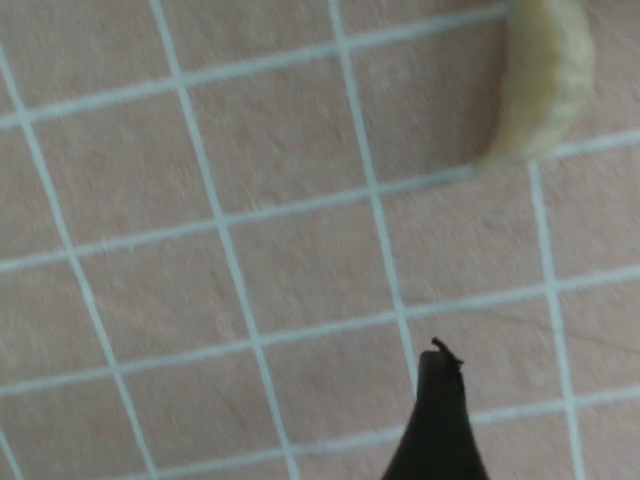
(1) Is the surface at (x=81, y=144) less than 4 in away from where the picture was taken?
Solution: No
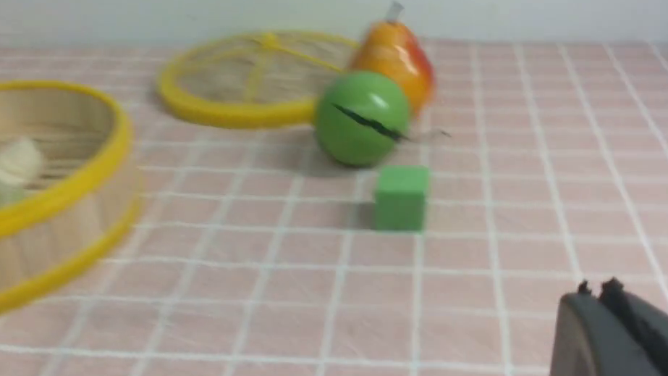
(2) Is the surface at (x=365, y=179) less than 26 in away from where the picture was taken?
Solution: Yes
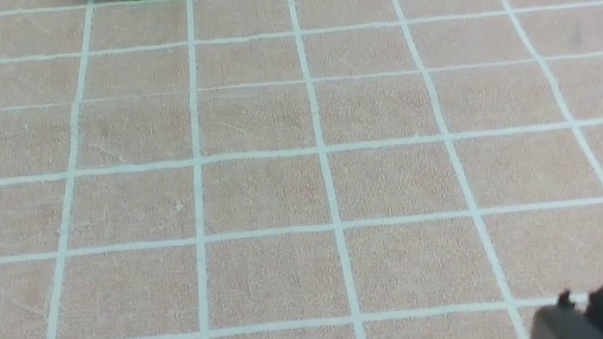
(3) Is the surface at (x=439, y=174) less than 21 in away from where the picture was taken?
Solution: Yes
